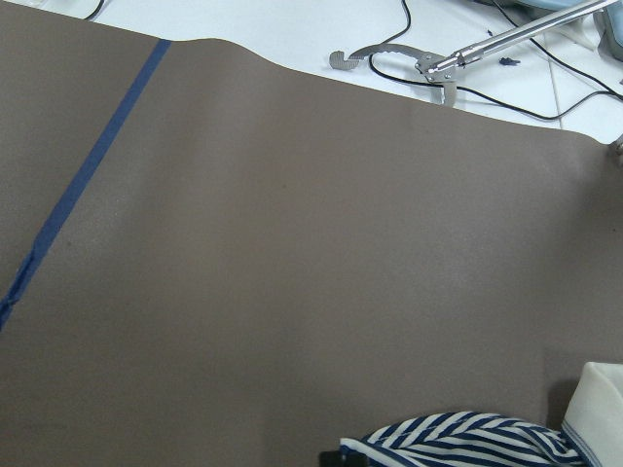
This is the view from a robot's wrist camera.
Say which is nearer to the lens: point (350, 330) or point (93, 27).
point (350, 330)
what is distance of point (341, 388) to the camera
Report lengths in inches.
about 9.2 inches
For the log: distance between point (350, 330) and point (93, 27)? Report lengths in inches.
about 12.1 inches
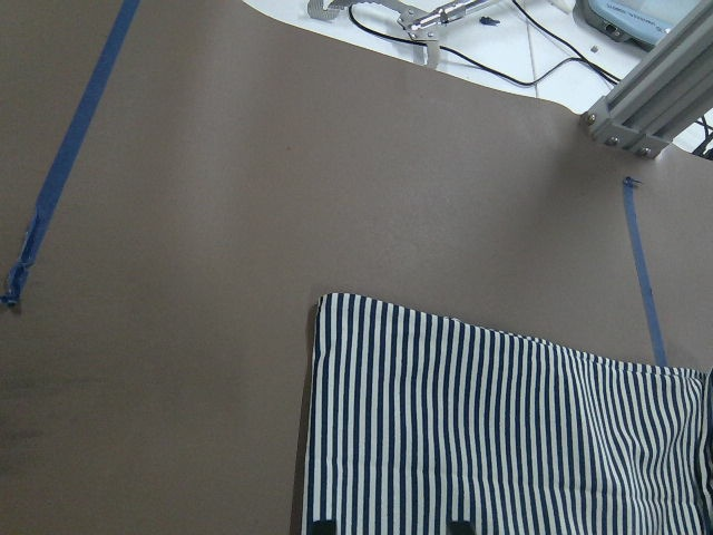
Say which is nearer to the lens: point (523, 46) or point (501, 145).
point (501, 145)
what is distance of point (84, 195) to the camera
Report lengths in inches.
about 11.2 inches
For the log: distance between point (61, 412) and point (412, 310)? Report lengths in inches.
about 7.5 inches
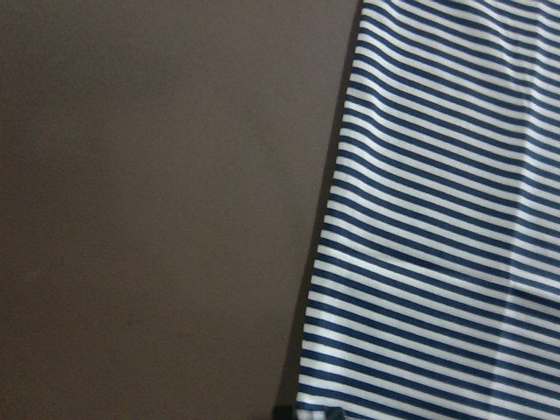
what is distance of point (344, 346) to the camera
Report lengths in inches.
about 6.7 inches
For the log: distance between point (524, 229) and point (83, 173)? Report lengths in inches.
about 7.7 inches
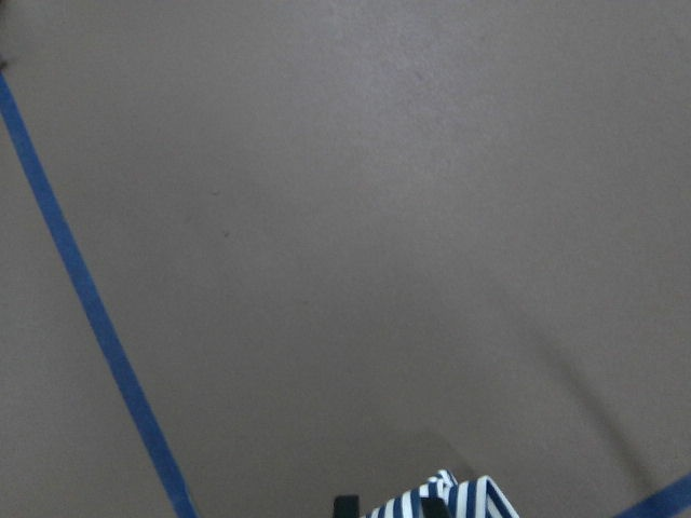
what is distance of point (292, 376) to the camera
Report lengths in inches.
about 8.7 inches
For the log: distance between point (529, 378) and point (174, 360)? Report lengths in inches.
about 6.2 inches
